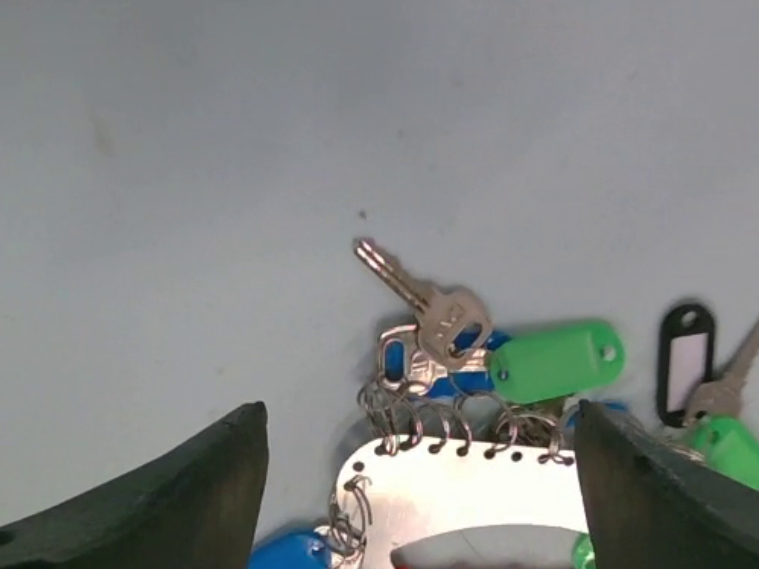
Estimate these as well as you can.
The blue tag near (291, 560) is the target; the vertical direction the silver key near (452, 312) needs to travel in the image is down.
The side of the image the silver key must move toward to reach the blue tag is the left.
